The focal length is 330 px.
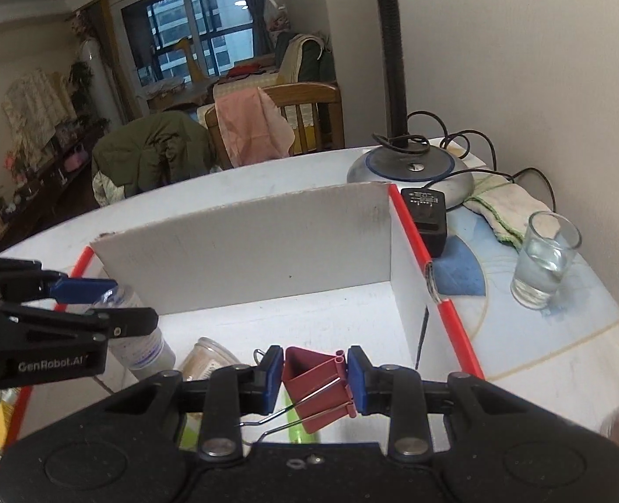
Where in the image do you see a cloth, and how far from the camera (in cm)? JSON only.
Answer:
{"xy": [507, 209], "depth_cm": 35.0}

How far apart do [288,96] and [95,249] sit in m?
0.915

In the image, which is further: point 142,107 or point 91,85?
point 142,107

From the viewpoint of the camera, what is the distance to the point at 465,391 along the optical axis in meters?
0.074

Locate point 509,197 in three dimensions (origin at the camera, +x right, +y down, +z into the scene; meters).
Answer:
(0.264, -0.077, 0.374)

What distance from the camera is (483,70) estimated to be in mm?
480

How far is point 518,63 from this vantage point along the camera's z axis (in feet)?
1.247

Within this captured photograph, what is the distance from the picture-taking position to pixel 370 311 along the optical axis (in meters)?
0.288

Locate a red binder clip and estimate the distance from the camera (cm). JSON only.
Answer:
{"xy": [318, 385], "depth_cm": 13.4}

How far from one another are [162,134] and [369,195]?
1136 millimetres

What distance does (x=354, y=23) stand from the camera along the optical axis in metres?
1.575

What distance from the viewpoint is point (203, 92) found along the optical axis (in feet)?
10.394

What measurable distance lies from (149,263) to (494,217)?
14.88 inches

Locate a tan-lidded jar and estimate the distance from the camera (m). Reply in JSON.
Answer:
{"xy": [204, 359], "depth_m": 0.226}

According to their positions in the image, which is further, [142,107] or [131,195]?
[142,107]

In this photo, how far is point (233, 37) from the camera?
3.839 m

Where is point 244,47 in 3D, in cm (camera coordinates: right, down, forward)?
(-93.3, -292.9, 394.6)

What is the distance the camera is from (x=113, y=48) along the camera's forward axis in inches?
133.55

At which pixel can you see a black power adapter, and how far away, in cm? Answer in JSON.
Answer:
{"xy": [426, 216], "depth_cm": 32.1}

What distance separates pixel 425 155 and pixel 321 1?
181.7 centimetres

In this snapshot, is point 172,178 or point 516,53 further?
point 172,178
